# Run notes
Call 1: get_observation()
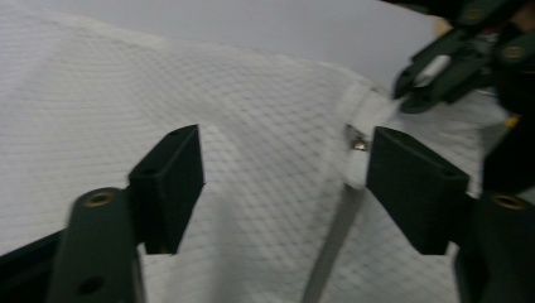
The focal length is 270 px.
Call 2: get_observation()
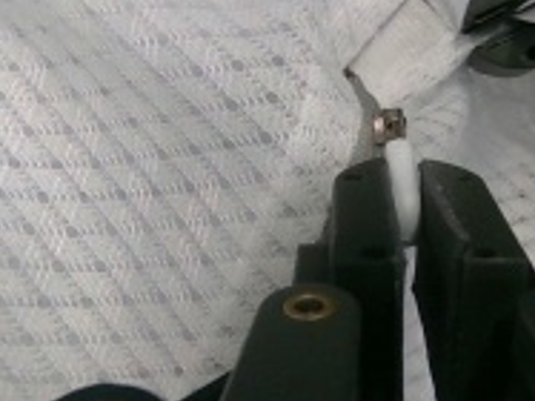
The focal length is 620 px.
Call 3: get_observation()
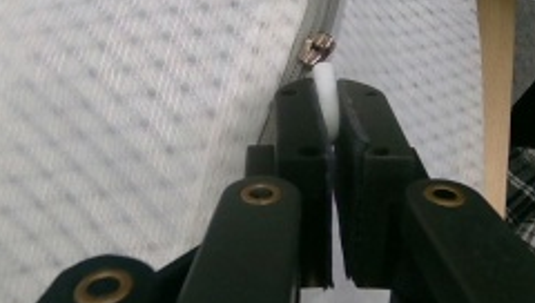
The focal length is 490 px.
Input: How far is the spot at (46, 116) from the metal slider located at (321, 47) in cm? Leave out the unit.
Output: 8.5
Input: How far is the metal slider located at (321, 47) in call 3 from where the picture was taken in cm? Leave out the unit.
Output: 14.8
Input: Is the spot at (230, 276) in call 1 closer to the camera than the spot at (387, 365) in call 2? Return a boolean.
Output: False
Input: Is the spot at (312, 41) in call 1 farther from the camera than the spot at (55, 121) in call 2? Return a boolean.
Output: True
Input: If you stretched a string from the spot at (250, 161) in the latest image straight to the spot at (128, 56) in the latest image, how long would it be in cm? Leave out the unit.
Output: 7.3
